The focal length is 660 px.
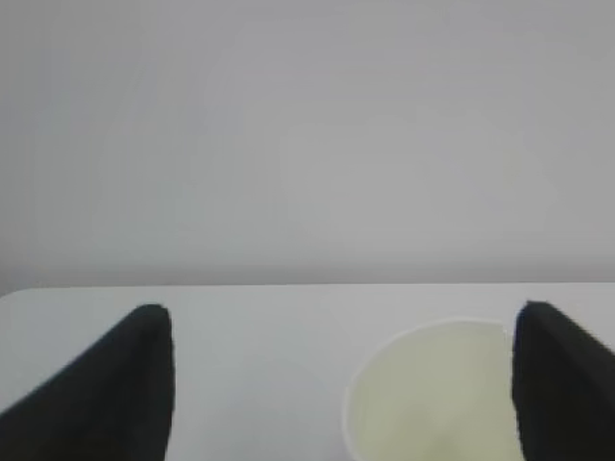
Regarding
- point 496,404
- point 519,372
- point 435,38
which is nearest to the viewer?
point 519,372

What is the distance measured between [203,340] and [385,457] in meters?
0.213

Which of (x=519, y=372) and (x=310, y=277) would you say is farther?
(x=310, y=277)

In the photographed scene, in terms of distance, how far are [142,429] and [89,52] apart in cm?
37.2

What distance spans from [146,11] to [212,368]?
0.736 feet

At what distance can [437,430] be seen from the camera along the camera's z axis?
28.4 centimetres

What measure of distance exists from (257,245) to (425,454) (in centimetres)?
24.7

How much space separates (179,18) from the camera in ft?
1.320

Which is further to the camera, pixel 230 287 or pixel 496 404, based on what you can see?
pixel 230 287

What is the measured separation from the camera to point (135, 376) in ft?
0.319

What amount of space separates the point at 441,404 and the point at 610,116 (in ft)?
0.756

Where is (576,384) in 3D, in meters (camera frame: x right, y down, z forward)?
(0.037, 0.021, 0.092)

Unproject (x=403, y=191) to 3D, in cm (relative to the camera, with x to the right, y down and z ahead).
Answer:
(6.6, -2.7, 45.6)

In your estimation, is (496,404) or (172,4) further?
(172,4)

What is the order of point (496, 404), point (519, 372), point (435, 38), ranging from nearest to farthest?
point (519, 372)
point (496, 404)
point (435, 38)

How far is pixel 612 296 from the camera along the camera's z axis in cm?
44.3

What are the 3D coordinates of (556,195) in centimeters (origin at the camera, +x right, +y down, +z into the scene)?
(16.7, -2.4, 44.3)

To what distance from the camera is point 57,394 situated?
8.7 cm

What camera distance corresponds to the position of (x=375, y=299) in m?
0.471

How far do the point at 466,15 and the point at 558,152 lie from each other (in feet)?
0.367

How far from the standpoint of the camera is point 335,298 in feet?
1.563

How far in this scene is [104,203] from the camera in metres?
0.493

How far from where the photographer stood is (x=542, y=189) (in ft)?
1.449
